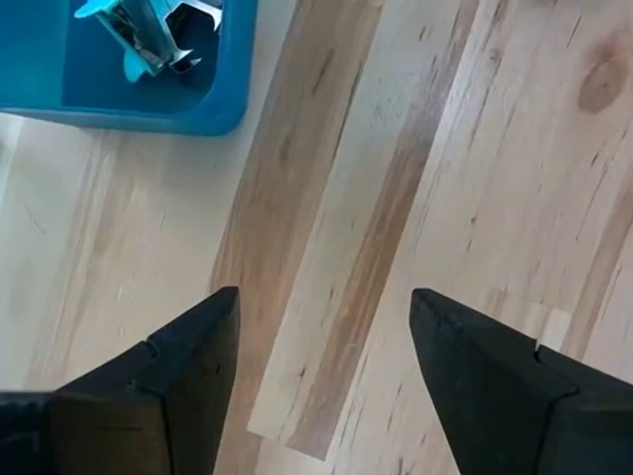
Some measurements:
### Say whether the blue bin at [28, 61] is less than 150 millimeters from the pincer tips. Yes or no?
No

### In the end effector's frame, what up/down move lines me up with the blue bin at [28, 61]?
69 millimeters up

